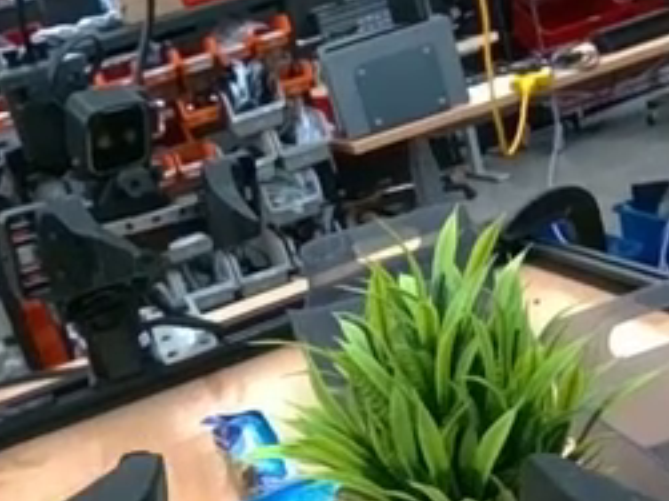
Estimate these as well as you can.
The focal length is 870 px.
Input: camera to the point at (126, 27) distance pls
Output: 2.19 meters
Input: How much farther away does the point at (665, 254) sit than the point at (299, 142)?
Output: 0.51 meters
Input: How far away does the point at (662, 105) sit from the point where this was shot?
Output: 4.92 meters
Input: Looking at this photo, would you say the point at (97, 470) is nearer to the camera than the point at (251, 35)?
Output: yep
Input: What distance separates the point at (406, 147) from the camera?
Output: 2.49 meters
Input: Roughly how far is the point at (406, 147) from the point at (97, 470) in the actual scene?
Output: 1.98 meters
